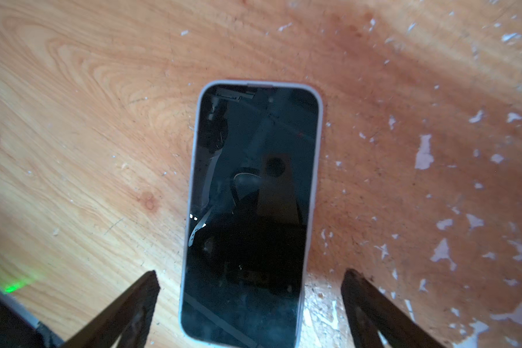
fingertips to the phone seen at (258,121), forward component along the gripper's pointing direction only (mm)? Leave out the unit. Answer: 53
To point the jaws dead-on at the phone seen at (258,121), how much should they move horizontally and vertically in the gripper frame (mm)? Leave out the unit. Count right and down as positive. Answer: [6, -59]
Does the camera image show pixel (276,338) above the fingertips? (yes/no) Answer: no
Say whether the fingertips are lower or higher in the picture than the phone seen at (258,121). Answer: lower
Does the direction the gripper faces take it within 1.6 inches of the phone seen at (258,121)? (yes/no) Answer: no
